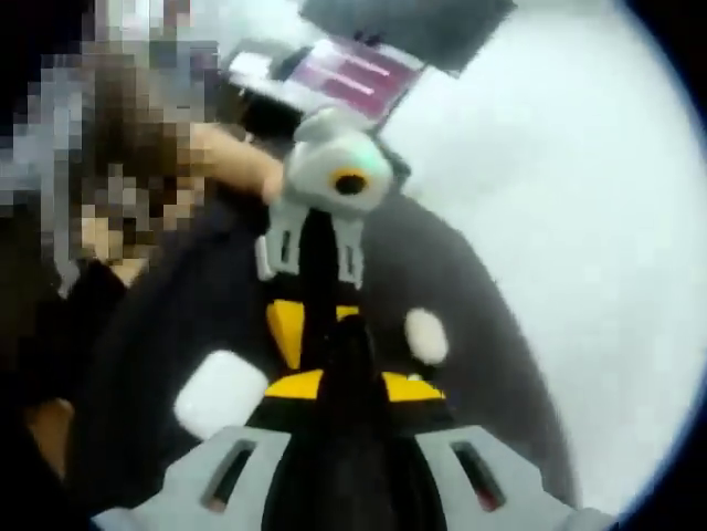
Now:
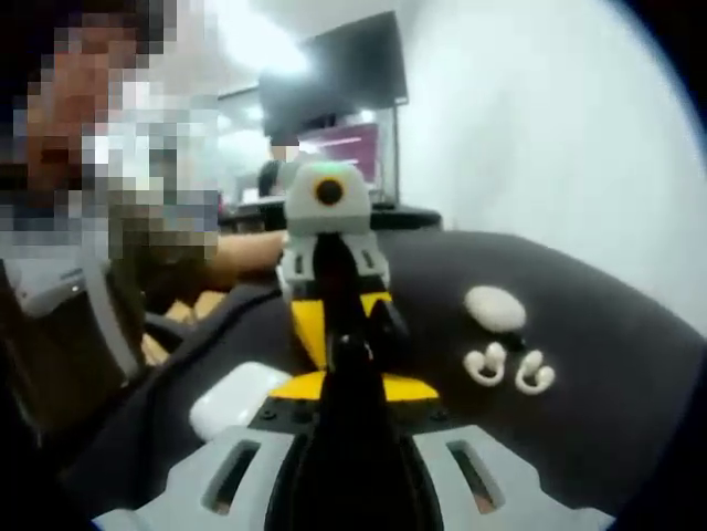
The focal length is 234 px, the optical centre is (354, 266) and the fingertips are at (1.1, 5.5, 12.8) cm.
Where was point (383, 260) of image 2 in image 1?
[360, 262]
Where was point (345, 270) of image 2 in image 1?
[328, 265]
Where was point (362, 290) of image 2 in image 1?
[339, 298]
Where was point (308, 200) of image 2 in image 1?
[323, 180]
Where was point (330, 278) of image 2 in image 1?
[313, 271]
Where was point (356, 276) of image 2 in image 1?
[336, 279]
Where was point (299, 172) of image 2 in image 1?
[331, 146]
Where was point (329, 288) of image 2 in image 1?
[310, 284]
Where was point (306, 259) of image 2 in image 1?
[294, 241]
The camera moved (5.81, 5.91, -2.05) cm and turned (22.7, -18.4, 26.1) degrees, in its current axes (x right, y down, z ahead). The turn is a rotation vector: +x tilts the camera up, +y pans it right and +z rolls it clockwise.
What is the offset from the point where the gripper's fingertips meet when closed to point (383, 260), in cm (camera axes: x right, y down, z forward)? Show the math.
Match in image 1: (360, 262)
Lens distortion: small
With the camera's turn undone = (360, 262) rotated by (-22.7, 18.4, -26.1) degrees = (460, 338)
Shift in y = 338 - 260 = 78 px
Pixels from centre = 338 - 266 = 72 px
Depth = (focal length * move down - pixels from centre * move ahead) / shift = (234 * 5.91 - 72 * (-2.05)) / 78 = (1382.94 - (-147.6)) / 78 = 1530.54 / 78 = 19.6 cm
Right of the camera = (x - centre x) * depth / focal length = (383 - 354) * 19.6 / 234 = 2.4 cm
Down from the camera = (y - centre y) * depth / focal length = (260 - 266) * 19.6 / 234 = -0.5 cm
Offset = (right, down, depth) - fingertips = (2.4, -0.5, 19.6) - (1.1, 5.5, 12.8) = (1.3, -6.0, 6.8) cm
Between the fingers? no
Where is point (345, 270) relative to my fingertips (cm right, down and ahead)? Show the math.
Match in image 1: (328, 265)
Lens distortion: small
With the camera's turn undone = (328, 265) rotated by (-22.7, 18.4, -26.1) degrees = (429, 356)
Shift in y = 356 - 270 = 86 px
Pixels from centre = 356 - 266 = 90 px
Depth = (focal length * move down - pixels from centre * move ahead) / shift = (234 * 5.91 - 90 * (-2.05)) / 86 = (1382.94 - (-184.5)) / 86 = 1567.44 / 86 = 18.2 cm
Right of the camera = (x - centre x) * depth / focal length = (345 - 354) * 18.2 / 234 = -0.7 cm
Down from the camera = (y - centre y) * depth / focal length = (270 - 266) * 18.2 / 234 = 0.3 cm
Offset = (right, down, depth) - fingertips = (-0.7, 0.3, 18.2) - (1.1, 5.5, 12.8) = (-1.8, -5.2, 5.4) cm
Between the fingers? no
